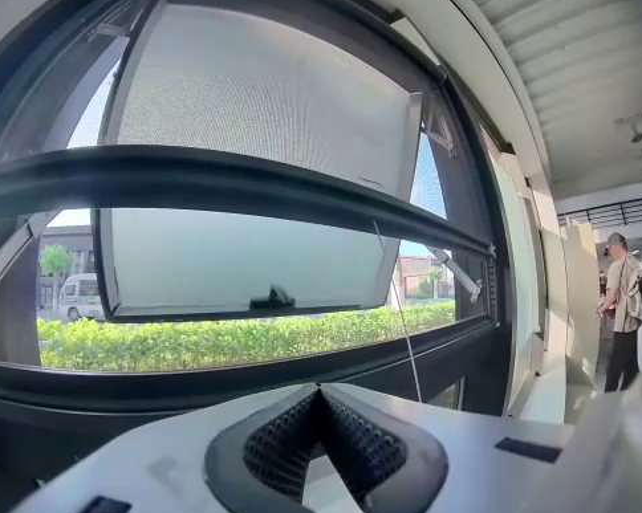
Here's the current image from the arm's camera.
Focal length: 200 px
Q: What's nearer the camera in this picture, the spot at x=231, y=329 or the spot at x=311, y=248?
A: spot at x=311, y=248
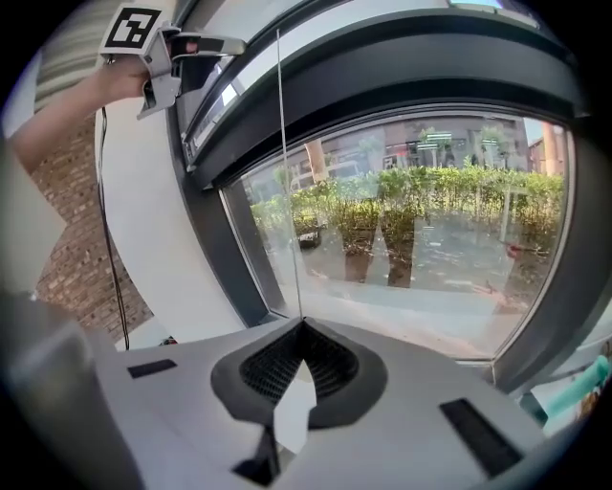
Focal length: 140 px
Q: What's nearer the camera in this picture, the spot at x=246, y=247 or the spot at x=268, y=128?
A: spot at x=268, y=128
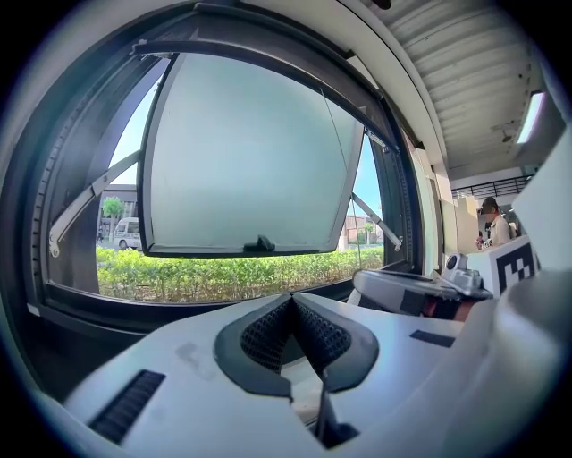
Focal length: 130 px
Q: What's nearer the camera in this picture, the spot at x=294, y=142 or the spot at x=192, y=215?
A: spot at x=192, y=215
